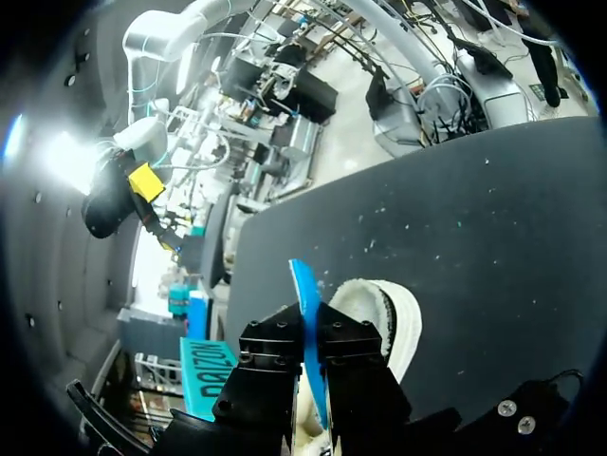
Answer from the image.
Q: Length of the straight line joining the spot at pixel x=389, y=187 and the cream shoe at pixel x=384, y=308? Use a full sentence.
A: Between the spot at pixel x=389, y=187 and the cream shoe at pixel x=384, y=308, the distance is 5.3 inches.
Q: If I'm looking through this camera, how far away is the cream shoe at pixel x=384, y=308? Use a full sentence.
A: The cream shoe at pixel x=384, y=308 appears at a camera distance of 5.0 inches.
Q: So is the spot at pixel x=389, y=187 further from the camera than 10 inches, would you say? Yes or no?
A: No
